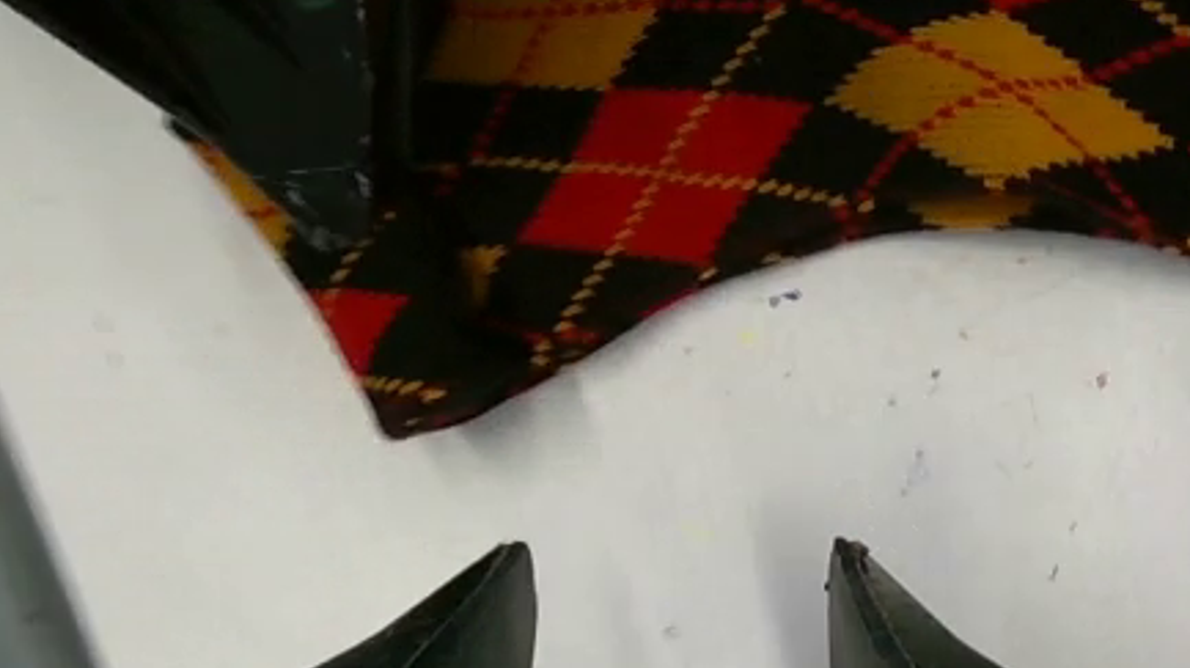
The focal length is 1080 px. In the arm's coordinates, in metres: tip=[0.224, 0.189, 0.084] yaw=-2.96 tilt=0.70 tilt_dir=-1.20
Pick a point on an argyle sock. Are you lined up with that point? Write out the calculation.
Argyle sock: pixel (792, 17)
Going straight down, the gripper lands at: (752, 460)
Gap right in the picture ≈ 0.007 m
Gap up in the picture ≈ 0.085 m
Picture right, in the arm's axes = (cos(yaw), sin(yaw)) = (cos(-2.96), sin(-2.96)) = (-0.984, -0.181)
Picture up, in the arm's axes = (-sin(yaw), cos(yaw)) = (0.181, -0.984)
Move = gap right × picture right + gap up × picture up = 0.007 × (-0.984, -0.181) + 0.085 × (0.181, -0.984) = (0.008, -0.085) m
New position = tip + move = (0.224, 0.189) + (0.008, -0.085) = (0.232, 0.104) m
Length of the move = √(0.008² + (-0.085)²) = 0.085 m
Lined up (within 0.02 m)? 0.085 ≥ 0.02, so no
